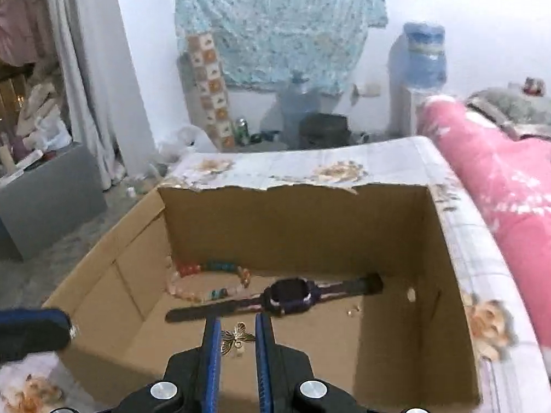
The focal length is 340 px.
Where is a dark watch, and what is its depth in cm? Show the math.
Position in the image: (295, 295)
Endpoints: (165, 316), (381, 280)
Size in pixels = √((381 − 165)² + (316 − 280)²) = 219 px
Physical size ≈ 22.5 cm
Distance from the camera = focal length × physical size / size in pixels = 340 × 22.5 / 219 = 34.9 cm
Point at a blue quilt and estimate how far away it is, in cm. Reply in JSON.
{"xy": [286, 1], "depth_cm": 161.5}
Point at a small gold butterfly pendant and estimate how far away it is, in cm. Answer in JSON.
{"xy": [232, 339], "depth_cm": 30.1}
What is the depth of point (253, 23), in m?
1.76
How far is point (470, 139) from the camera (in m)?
0.50
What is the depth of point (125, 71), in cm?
160.2
